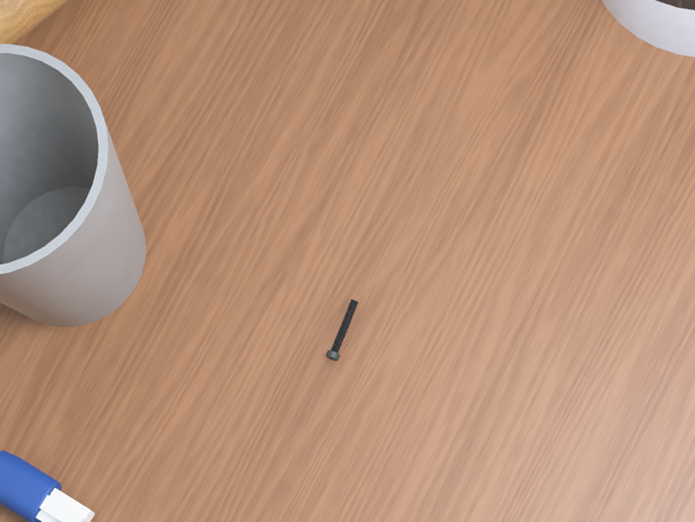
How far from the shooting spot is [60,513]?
72.3 centimetres

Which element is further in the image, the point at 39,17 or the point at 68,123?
the point at 39,17

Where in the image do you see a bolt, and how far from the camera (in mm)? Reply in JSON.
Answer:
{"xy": [342, 331], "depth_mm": 736}

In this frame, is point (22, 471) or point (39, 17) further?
point (39, 17)

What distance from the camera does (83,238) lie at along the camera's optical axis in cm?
66.9

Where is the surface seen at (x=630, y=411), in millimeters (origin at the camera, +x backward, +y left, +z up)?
(-717, -94, -50)

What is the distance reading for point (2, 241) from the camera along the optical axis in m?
0.760

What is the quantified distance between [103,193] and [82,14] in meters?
0.143

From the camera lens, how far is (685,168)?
2.426 feet

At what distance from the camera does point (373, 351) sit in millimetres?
736

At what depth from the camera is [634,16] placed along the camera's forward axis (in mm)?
741

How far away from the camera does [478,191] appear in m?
0.747

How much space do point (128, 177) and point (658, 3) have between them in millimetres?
196

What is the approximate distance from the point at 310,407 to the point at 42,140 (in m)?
0.128

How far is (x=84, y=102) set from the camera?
0.676 m

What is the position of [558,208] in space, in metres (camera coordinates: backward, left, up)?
(-0.742, -0.072, 0.018)

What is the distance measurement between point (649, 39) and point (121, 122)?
18.9cm
